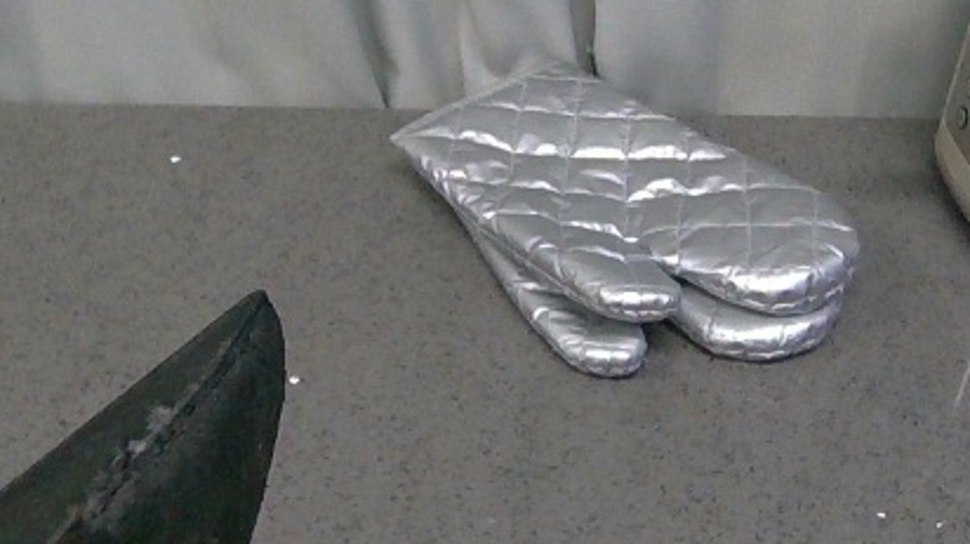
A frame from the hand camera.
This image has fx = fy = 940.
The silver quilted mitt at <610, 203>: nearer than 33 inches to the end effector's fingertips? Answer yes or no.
Yes.

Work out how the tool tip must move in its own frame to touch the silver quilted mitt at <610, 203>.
0.4 inches right, 9.4 inches down, 14.9 inches forward.

